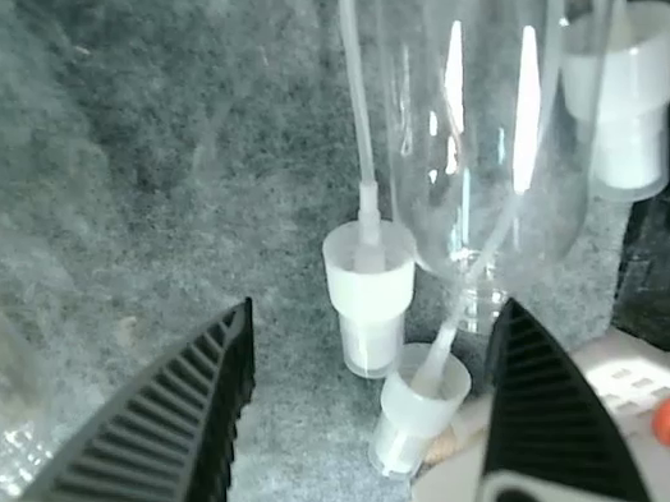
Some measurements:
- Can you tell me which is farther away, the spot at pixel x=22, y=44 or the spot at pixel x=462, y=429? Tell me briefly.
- Looks like the spot at pixel x=462, y=429.
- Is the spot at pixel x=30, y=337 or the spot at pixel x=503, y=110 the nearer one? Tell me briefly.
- the spot at pixel x=503, y=110
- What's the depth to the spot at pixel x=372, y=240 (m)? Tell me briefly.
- Somewhere near 0.136 m.
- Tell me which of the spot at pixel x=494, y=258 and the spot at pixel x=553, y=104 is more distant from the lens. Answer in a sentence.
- My answer is the spot at pixel x=494, y=258.
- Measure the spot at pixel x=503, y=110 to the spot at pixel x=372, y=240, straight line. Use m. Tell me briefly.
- Somewhere around 0.040 m.
